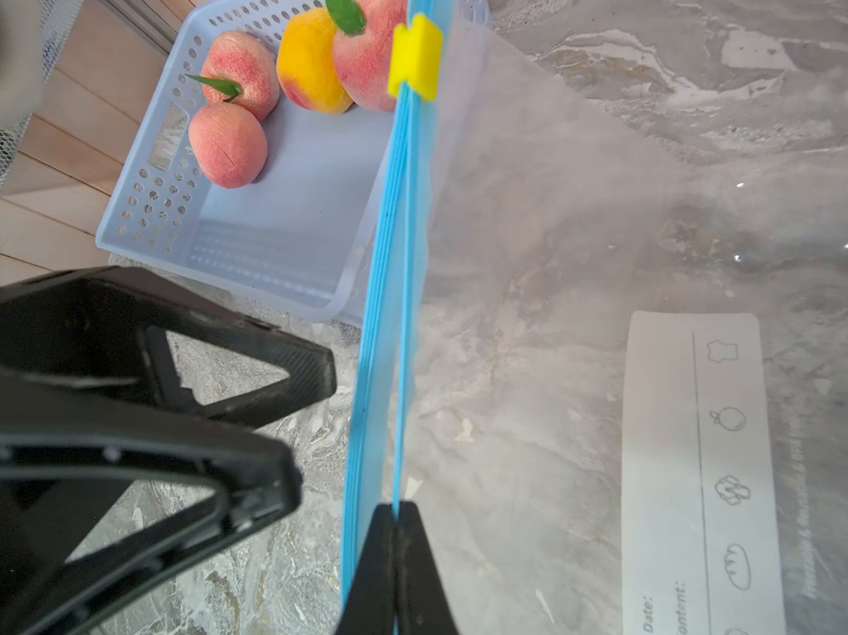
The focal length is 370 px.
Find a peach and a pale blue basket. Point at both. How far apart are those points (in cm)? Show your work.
Peach: at (229, 142), depth ≈ 35.2 cm
Pale blue basket: at (273, 239), depth ≈ 36.8 cm
Gap in the image plane ≈ 9.0 cm
Depth gap = 36.8 − 35.2 = 1.6 cm
Distance = √(gap in the image plane² + depth gap²) = √(9.0² + 1.6²) = 9.1 cm
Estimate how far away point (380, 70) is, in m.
0.270
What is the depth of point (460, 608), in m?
0.202
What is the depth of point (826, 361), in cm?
15.5
